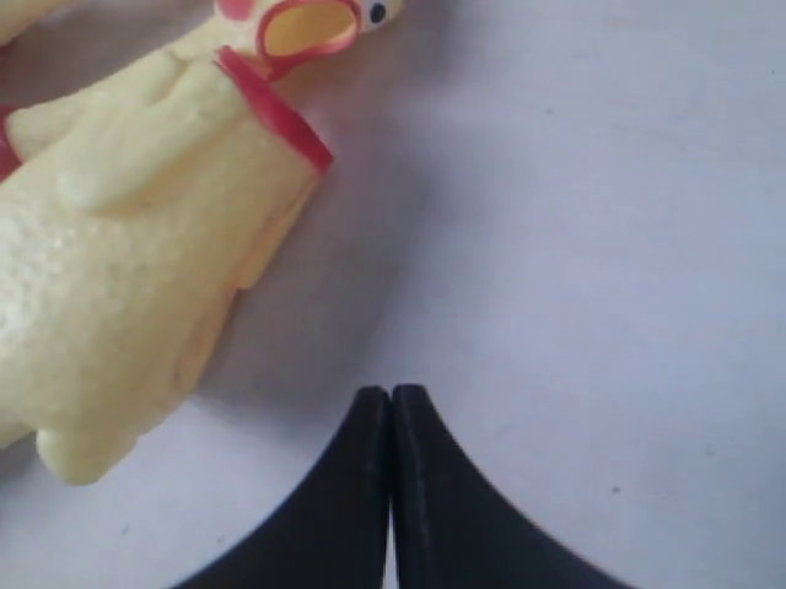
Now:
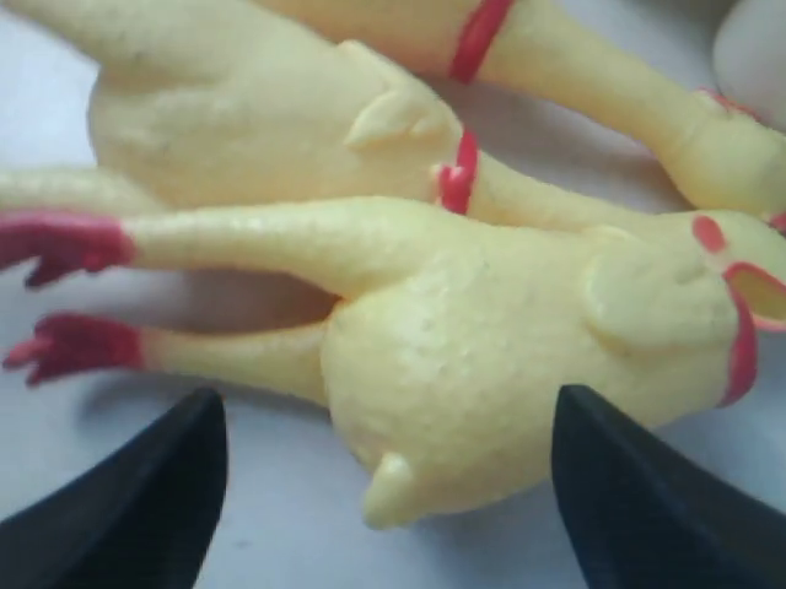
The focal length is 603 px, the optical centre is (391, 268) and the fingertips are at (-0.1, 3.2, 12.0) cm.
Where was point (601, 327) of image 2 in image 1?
[92, 206]
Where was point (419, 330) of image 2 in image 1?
out of view
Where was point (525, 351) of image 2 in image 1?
[43, 279]
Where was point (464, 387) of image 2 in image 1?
[9, 350]
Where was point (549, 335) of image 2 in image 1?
[55, 250]
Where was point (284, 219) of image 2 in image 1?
out of view
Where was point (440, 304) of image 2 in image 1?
out of view
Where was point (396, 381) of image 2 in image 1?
out of view
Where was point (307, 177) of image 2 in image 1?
out of view
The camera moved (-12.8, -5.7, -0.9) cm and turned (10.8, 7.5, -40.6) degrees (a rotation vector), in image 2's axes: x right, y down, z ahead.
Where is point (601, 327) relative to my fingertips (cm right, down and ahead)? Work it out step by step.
Same point in image 1: (92, 206)
Lens distortion: small
With the camera's turn undone = (92, 206) rotated by (-10.8, -7.5, 40.6) degrees = (86, 97)
Shift in x = 86 - 601 = -515 px
Pixels from centre = 86 - 391 = -305 px
Depth = (focal length * move right - pixels from centre * move ahead) / shift = (603 * (-12.8) - (-305) * (-0.9)) / (-515) = (-7718.4 - 274.5) / (-515) = -7992.9 / (-515) = 15.5 cm
Right of the camera = (x - centre x) * depth / focal length = (601 - 391) * 15.5 / 603 = 5.4 cm
Down from the camera = (y - centre y) * depth / focal length = (327 - 268) * 15.5 / 603 = 1.5 cm
From the fingertips = (right, down, depth) - fingertips = (5.4, 1.5, 15.5) - (-0.1, 3.2, 12.0) = (5.5, -1.7, 3.5) cm
Is that point where the fingertips would close? no
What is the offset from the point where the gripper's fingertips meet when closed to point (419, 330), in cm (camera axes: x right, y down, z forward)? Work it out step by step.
Same point in image 1: out of view, so can't triangulate
Depth by eye ~ 15.2 cm
Right of the camera = (x - centre x) * depth / focal length = (419 - 391) * 15.2 / 603 = 0.7 cm
Down from the camera = (y - centre y) * depth / focal length = (330 - 268) * 15.2 / 603 = 1.6 cm
From the fingertips = (right, down, depth) - fingertips = (0.7, 1.6, 15.2) - (-0.1, 3.2, 12.0) = (0.8, -1.6, 3.2) cm
Is that point where the fingertips would close? no
